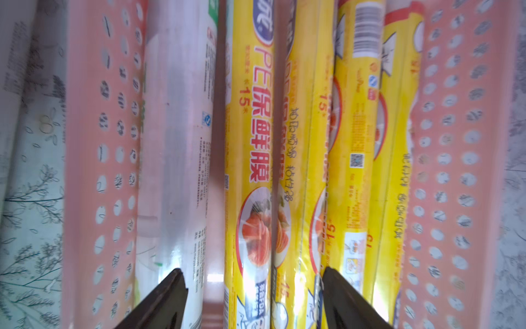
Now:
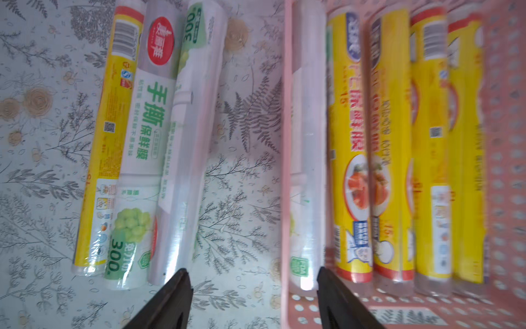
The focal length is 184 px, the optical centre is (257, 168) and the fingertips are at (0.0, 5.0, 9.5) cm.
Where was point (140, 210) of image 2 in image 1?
out of view
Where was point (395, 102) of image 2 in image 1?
[307, 112]
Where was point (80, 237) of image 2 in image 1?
out of view
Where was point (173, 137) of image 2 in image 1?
out of view
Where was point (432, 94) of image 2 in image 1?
[357, 107]
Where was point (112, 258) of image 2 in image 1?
out of view
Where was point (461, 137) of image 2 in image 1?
[386, 168]
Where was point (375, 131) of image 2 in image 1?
[282, 151]
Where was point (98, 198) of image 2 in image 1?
out of view
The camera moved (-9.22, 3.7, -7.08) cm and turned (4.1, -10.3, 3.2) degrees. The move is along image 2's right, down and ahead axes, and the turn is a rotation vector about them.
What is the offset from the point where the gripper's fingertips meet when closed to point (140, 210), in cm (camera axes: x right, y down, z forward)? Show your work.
Match in image 1: out of view, so can't triangulate
Depth: about 20.4 cm
Right of the camera: about -12.9 cm
Down from the camera: about 4.3 cm
From the fingertips = (right, down, depth) - fingertips = (-12.9, 4.3, 20.4) - (0.0, 5.0, 9.5) = (-12.9, -0.7, 10.9) cm
Between the fingers? no
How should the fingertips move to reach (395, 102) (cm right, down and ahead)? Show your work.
Match in image 1: (307, 112)
Lens distortion: small
Corrected for the turn = (307, 112) rotated by (-4.1, 10.3, -3.2) degrees = (340, 119)
Shift in x = 340 - 395 = -55 px
Pixels from centre = 340 - 257 = 83 px
Depth = (focal length * move right - pixels from centre * move ahead) / shift = (184 * (-9.22) - 83 * (-7.08)) / (-55) = (-1696.48 - (-587.64)) / (-55) = -1108.84 / (-55) = 20.2 cm
Right of the camera: about 15.2 cm
Down from the camera: about -6.9 cm
From the fingertips = (right, down, depth) - fingertips = (15.2, -6.9, 20.2) - (0.0, 5.0, 9.5) = (15.2, -11.9, 10.7) cm
Between the fingers? no
